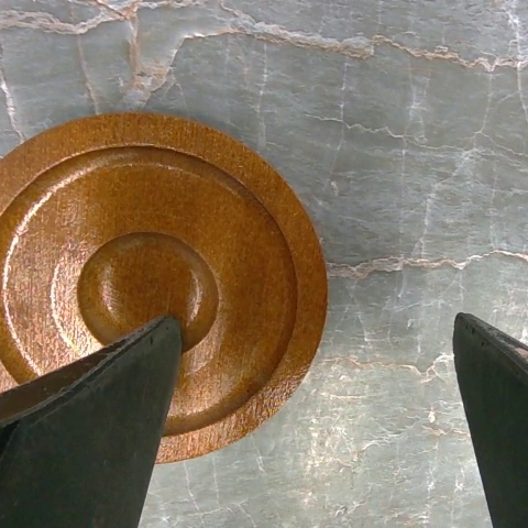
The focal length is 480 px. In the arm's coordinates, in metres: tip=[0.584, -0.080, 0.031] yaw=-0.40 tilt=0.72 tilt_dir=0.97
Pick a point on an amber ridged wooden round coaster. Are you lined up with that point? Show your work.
Amber ridged wooden round coaster: pixel (135, 222)
Where the gripper would land, going straight down: (309, 317)
Error right in the picture ≈ -0.052 m
Error up in the picture ≈ 0.033 m
Picture right, in the arm's axes = (cos(yaw), sin(yaw)) = (cos(-0.40), sin(-0.40)) = (0.921, -0.389)
Picture up, in the arm's axes = (-sin(yaw), cos(yaw)) = (0.389, 0.921)
Move = error right · picture right + error up · picture up = -0.052 · (0.921, -0.389) + 0.033 · (0.389, 0.921) = (-0.035, 0.051) m
Goal = tip + move = (0.584, -0.080) + (-0.035, 0.051) = (0.549, -0.029) m
Distance to move = √((-0.035)² + 0.051²) = 0.062 m
Lined up (within 0.02 m)? 0.062 ≥ 0.02, so no
